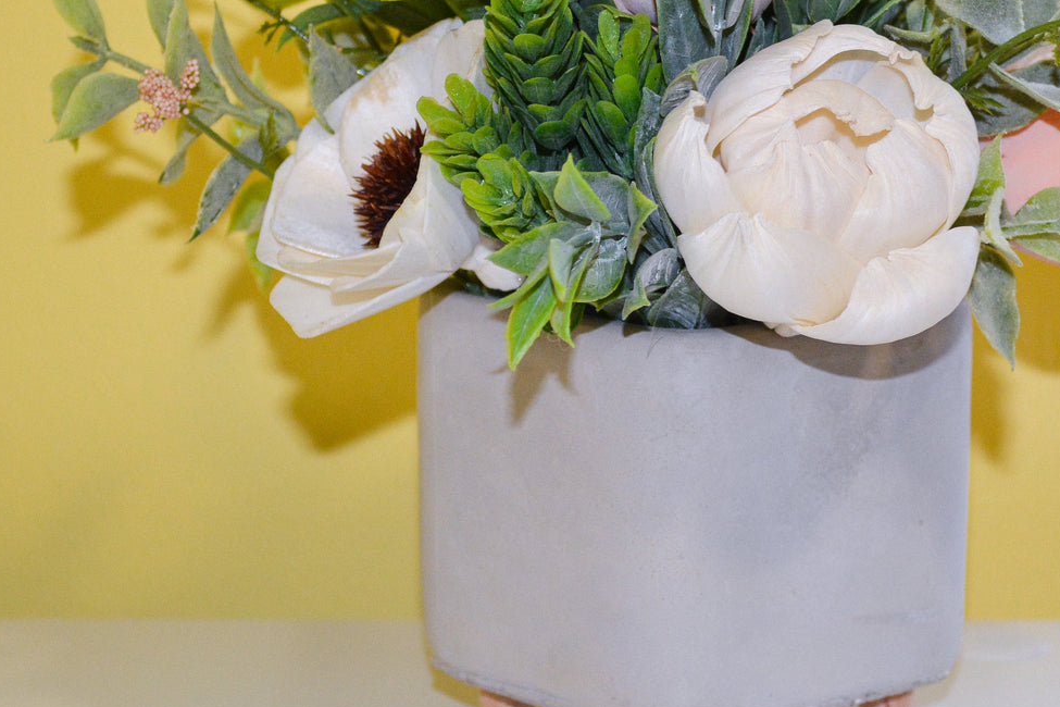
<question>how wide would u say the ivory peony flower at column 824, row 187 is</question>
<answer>3.0 inches</answer>
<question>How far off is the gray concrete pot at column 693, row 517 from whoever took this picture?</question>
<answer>20.1 inches</answer>
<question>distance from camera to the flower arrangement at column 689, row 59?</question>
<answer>20.1 inches</answer>
